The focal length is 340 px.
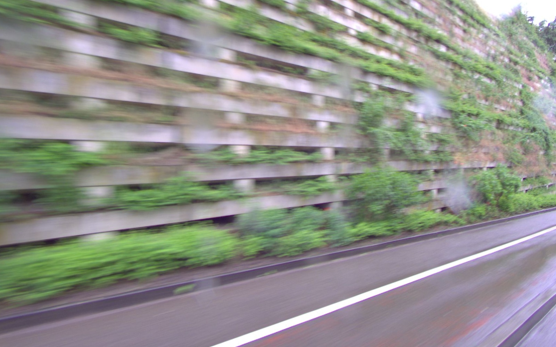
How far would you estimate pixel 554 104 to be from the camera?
24108mm

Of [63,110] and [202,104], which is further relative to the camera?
[202,104]

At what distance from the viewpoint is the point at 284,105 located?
707 cm

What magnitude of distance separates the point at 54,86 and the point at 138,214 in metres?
1.92

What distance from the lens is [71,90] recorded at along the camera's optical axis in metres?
4.71

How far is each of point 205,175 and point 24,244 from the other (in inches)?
98.5

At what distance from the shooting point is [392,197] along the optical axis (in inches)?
300

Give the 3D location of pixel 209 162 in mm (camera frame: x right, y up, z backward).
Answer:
(-1121, 175, -5711)

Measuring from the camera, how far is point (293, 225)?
5601 millimetres

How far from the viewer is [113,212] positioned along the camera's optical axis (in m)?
4.64

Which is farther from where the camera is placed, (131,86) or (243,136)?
(243,136)

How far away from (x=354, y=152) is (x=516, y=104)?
51.4ft

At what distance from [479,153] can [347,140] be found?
811 cm

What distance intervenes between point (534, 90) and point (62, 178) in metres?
25.9

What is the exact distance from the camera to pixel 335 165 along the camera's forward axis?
25.4ft

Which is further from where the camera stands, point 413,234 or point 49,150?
point 413,234

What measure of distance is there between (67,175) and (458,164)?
11.7 meters

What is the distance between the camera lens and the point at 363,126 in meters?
8.75

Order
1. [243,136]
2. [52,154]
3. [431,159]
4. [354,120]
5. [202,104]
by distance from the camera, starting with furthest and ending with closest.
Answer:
1. [431,159]
2. [354,120]
3. [243,136]
4. [202,104]
5. [52,154]

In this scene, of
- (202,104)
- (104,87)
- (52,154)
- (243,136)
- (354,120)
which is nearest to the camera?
(52,154)

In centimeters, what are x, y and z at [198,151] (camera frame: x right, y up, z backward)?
(-129, 35, -568)

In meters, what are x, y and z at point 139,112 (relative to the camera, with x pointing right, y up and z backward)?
(-2.11, 0.89, -5.34)

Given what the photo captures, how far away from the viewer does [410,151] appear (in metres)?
9.30
